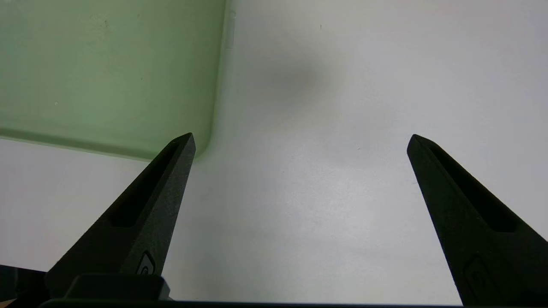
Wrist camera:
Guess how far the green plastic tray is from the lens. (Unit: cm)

~25.1 cm.

